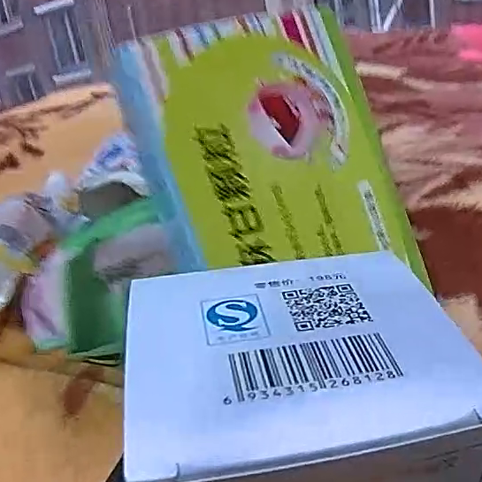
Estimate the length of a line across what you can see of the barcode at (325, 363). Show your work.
True size ≈ 2.7 cm
Endpoints: (233, 378), (391, 353)
Apparent size = √((391 - 233)² + (378 - 353)²) = 160 px
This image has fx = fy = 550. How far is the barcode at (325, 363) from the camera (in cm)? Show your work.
Depth = focal length · true size / apparent size = 550 · 2.7 / 160 = 9.3 cm
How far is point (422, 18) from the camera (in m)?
0.614
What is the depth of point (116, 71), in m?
0.160
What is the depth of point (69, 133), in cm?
49.6
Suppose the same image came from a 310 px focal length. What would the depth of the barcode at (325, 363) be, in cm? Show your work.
Depth = focal length · true size / apparent size = 310 · 2.7 / 160 = 5.2 cm
